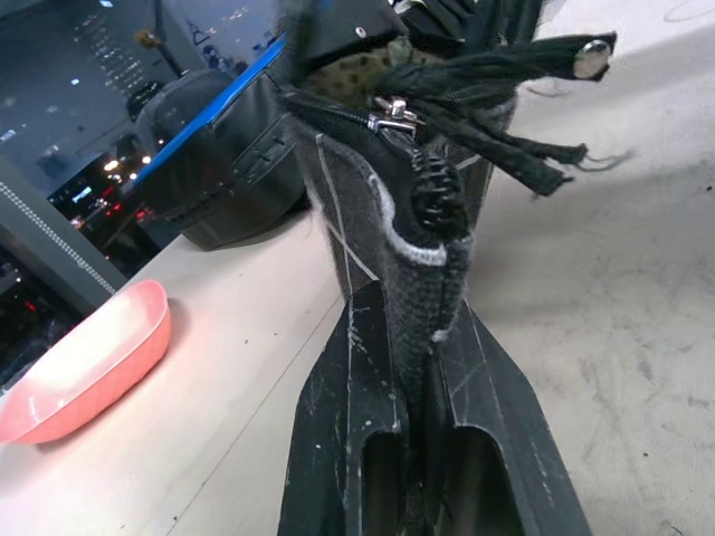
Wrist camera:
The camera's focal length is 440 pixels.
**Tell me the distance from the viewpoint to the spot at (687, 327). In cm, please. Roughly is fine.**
14 centimeters

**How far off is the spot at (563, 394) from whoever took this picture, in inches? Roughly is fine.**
6 inches

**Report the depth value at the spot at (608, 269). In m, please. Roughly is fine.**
0.18 meters

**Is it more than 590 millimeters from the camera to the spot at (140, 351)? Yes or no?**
no

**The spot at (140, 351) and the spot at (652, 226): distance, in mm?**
316 millimeters

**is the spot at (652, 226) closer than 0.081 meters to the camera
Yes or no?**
no

